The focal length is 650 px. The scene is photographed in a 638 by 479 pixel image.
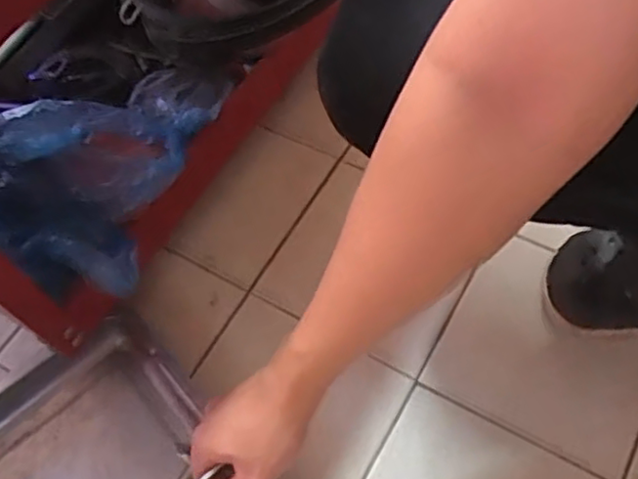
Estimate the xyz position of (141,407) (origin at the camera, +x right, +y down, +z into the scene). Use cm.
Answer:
(-17.6, 16.5, 63.9)

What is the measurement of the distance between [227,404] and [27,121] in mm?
318

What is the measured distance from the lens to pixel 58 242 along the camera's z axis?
21.13 inches

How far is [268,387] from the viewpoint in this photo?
0.412 metres

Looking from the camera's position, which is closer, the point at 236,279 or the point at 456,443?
the point at 456,443

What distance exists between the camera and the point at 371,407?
62.9 centimetres

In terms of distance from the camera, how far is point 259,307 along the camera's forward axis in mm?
679

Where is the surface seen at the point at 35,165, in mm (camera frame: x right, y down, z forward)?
(-253, -66, 577)

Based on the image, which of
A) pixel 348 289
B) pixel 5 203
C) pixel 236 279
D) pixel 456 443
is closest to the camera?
pixel 348 289

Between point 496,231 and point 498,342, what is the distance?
35.5cm

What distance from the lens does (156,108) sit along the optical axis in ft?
2.209

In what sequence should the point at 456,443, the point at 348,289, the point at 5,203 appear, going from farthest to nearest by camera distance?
the point at 456,443, the point at 5,203, the point at 348,289

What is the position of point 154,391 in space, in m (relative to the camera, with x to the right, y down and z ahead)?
(-0.158, 0.146, 0.623)

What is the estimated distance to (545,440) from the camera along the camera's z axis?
2.007 feet

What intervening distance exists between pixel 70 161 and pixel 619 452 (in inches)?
22.16

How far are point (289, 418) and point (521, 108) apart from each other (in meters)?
0.241

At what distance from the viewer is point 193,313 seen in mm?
678

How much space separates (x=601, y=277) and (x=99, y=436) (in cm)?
50.8

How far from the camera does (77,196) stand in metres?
0.579

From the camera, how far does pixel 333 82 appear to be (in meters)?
0.389

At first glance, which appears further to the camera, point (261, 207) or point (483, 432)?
point (261, 207)

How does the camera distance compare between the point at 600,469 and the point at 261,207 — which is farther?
the point at 261,207

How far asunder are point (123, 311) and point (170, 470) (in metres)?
0.159
